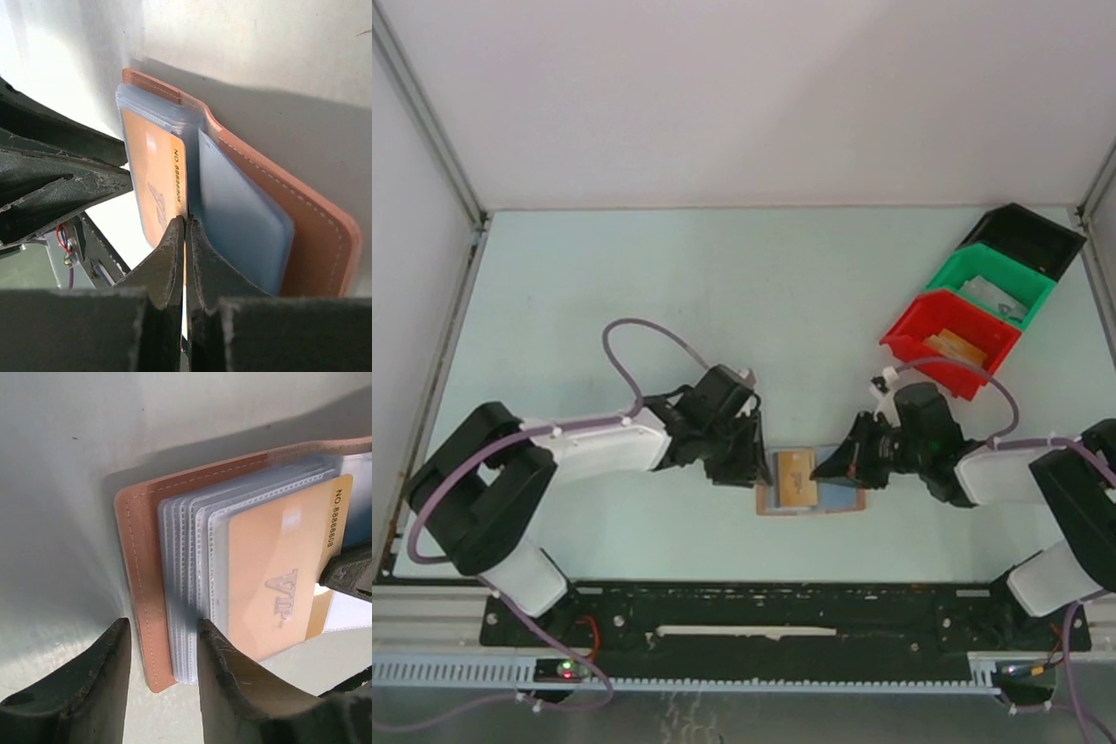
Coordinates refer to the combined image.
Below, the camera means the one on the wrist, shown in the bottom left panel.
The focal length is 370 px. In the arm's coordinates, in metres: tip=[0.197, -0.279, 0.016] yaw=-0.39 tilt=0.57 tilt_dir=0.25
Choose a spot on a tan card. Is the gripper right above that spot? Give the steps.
Tan card: pixel (269, 572)
Spot straight below the gripper: (155, 618)
Gap right in the picture ≈ 0.041 m
Gap up in the picture ≈ 0.020 m
Picture right, in the arm's axes = (cos(yaw), sin(yaw)) = (cos(-0.39), sin(-0.39)) = (0.925, -0.380)
Picture up, in the arm's axes = (-sin(yaw), cos(yaw)) = (0.380, 0.925)
Move = gap right × picture right + gap up × picture up = 0.041 × (0.925, -0.380) + 0.020 × (0.380, 0.925) = (0.046, 0.003) m
Goal = tip + move = (0.197, -0.279) + (0.046, 0.003) = (0.243, -0.276) m
Length of the move = √(0.046² + 0.003²) = 0.046 m
Lined up (within 0.02 m)? 0.046 ≥ 0.02, so no
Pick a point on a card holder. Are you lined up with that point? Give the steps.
Card holder: pixel (130, 537)
Spot straight below the gripper: (155, 618)
Gap right in the picture ≈ -0.008 m
Gap up in the picture ≈ 0.038 m
Picture right, in the arm's axes = (cos(yaw), sin(yaw)) = (cos(-0.39), sin(-0.39)) = (0.925, -0.380)
Picture up, in the arm's axes = (-sin(yaw), cos(yaw)) = (0.380, 0.925)
Move = gap right × picture right + gap up × picture up = -0.008 × (0.925, -0.380) + 0.038 × (0.380, 0.925) = (0.007, 0.038) m
Goal = tip + move = (0.197, -0.279) + (0.007, 0.038) = (0.204, -0.241) m
Length of the move = √(0.007² + 0.038²) = 0.039 m
Lined up (within 0.02 m)? 0.039 ≥ 0.02, so no
